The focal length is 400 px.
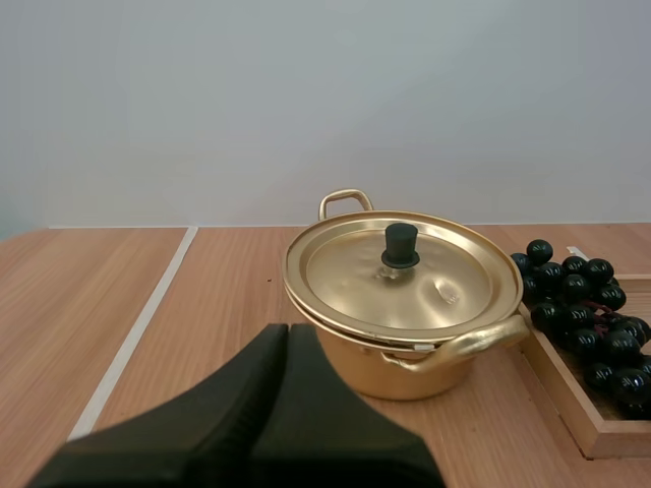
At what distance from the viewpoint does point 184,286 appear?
38.8 centimetres

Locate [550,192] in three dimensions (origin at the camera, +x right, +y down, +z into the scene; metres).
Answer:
(0.270, -0.060, 0.485)

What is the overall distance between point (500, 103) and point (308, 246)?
0.279m

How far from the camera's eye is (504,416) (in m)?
0.262

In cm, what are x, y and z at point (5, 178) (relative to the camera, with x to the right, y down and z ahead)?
(-37.9, -7.3, 45.3)

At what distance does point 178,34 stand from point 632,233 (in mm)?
564

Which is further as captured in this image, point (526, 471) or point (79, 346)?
point (79, 346)

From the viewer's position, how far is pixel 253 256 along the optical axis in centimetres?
43.6

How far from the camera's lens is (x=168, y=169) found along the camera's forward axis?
45.5cm

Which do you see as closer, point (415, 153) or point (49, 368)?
point (49, 368)

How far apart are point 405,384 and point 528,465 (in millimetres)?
83

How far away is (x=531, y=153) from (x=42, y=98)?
541mm

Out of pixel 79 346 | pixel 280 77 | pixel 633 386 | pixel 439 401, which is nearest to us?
pixel 633 386

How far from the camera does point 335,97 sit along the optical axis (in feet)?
1.376

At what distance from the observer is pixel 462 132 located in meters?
0.443

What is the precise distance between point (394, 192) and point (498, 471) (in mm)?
317

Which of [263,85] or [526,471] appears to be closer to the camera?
[526,471]

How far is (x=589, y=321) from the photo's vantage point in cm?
27.7

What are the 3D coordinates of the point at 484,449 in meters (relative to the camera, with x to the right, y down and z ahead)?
(0.094, 0.129, 0.241)

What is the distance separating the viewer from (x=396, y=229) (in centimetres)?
27.7

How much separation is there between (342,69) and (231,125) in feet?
0.437

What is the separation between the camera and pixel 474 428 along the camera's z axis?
0.253 m

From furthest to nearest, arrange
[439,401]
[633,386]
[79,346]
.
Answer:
[79,346], [439,401], [633,386]
